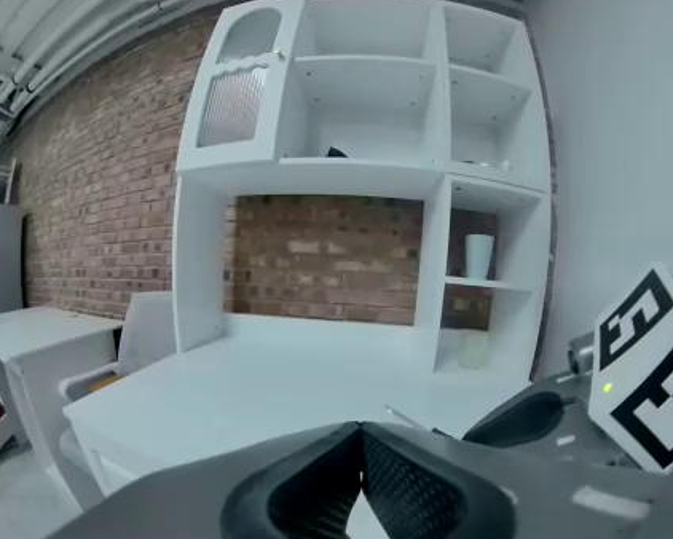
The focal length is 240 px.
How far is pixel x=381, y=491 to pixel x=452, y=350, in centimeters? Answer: 74 centimeters
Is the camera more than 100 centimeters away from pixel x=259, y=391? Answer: Nope
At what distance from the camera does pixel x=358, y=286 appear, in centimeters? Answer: 87 centimeters
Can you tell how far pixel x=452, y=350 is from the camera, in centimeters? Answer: 70 centimeters
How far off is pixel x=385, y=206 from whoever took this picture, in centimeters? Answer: 86 centimeters
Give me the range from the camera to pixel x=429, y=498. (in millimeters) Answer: 50 millimeters
